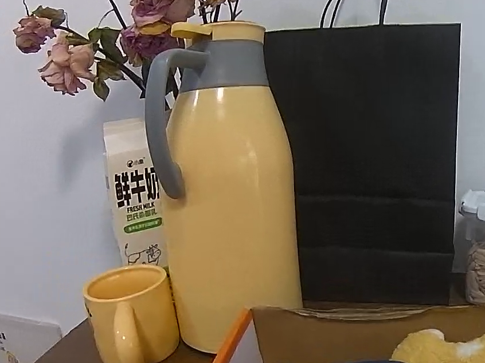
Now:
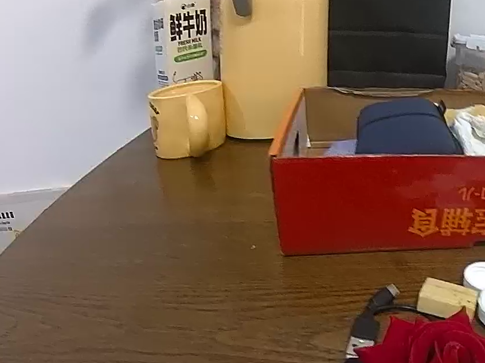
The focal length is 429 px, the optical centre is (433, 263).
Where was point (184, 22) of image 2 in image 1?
[133, 184]
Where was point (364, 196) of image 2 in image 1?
out of view
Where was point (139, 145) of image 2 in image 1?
[91, 330]
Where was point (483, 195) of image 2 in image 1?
out of view
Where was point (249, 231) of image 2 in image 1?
out of view
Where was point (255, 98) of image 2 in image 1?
[203, 303]
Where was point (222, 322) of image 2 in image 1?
out of view
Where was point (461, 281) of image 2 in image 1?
out of view
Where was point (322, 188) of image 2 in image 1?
out of view
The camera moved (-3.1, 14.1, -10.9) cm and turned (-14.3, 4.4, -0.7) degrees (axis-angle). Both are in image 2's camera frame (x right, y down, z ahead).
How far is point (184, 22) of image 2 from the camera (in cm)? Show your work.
In image 1: (133, 184)
Lens distortion: too large to triangulate
Estimated depth ≈ 44.3 cm
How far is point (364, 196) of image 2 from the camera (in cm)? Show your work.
In image 1: out of view, so can't triangulate
Estimated depth ≈ 25.9 cm
